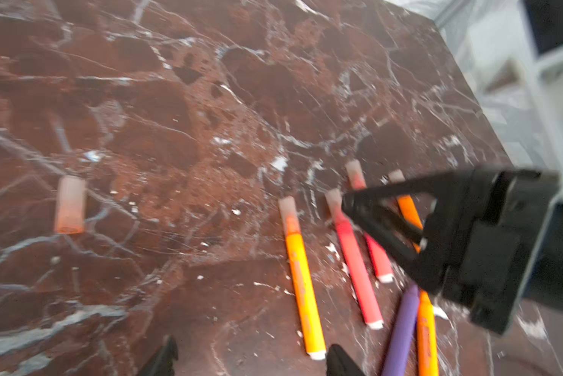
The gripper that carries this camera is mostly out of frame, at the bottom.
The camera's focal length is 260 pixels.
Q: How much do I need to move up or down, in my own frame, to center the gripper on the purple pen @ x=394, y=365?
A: 0.133 m down
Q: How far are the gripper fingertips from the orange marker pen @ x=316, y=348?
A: 0.138 m
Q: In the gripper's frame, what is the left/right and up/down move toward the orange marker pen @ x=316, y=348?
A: 0.056 m right, then 0.098 m down
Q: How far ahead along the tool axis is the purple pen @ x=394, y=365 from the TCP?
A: 0.087 m
